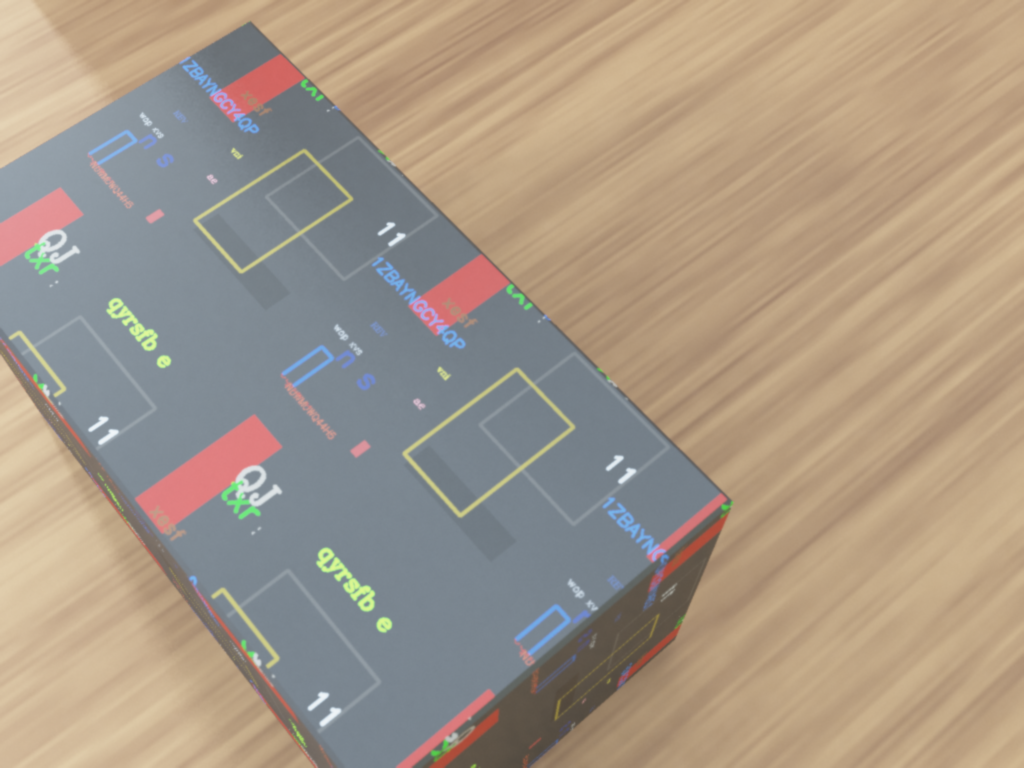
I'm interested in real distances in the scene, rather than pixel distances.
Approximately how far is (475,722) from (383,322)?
64 millimetres

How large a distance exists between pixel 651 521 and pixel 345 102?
16.5cm

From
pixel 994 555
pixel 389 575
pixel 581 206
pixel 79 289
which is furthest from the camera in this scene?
pixel 581 206

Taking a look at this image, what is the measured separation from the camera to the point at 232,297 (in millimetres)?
210

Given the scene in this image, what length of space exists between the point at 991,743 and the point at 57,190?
0.196 metres

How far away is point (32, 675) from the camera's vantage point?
253mm

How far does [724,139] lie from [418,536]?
6.34 inches

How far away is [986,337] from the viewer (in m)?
0.291

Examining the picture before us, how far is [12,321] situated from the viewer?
0.207m

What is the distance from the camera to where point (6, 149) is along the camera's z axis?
31.1cm

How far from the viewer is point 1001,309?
0.966 ft

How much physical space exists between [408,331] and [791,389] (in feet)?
0.357

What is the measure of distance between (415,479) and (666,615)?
2.30 inches

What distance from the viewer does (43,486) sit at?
0.271 meters

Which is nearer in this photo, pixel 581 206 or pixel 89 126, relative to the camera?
pixel 89 126

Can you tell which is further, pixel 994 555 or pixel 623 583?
pixel 994 555

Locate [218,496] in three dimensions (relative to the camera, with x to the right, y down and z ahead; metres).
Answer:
(-0.043, 0.017, 0.194)

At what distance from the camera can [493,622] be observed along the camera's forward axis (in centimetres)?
18.6

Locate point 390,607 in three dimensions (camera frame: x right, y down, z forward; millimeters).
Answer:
(-17, 32, 187)

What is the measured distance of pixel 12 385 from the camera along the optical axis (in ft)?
0.924

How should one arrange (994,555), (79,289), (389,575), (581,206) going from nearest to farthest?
(389,575) < (79,289) < (994,555) < (581,206)

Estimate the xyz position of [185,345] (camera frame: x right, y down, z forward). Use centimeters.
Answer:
(-5.1, -0.6, 20.6)
